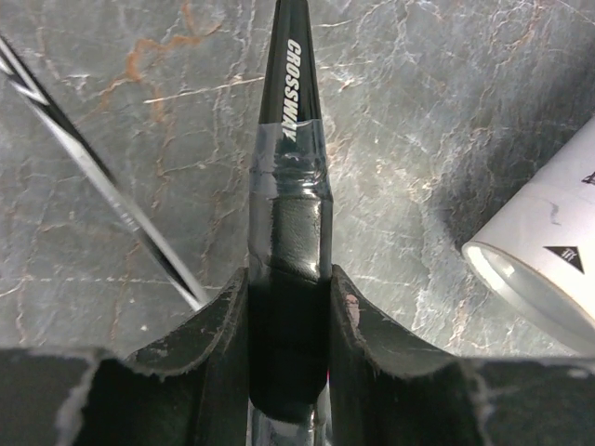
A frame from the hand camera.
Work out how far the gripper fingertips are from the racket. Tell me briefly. That's about 4 cm.
